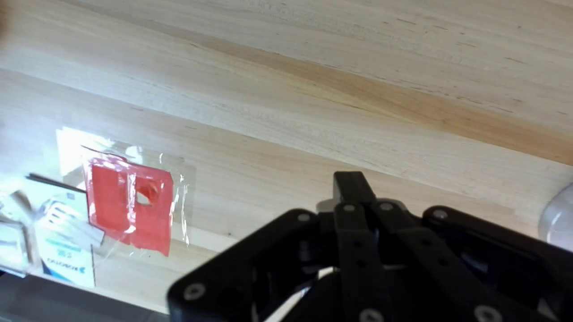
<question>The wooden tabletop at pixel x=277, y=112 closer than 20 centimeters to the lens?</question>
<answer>no</answer>
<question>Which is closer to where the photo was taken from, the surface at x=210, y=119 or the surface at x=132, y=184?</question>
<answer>surface at x=210, y=119</answer>
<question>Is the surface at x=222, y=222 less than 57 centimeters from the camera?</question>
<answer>yes</answer>
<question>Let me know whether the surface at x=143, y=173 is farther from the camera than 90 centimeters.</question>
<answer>no</answer>
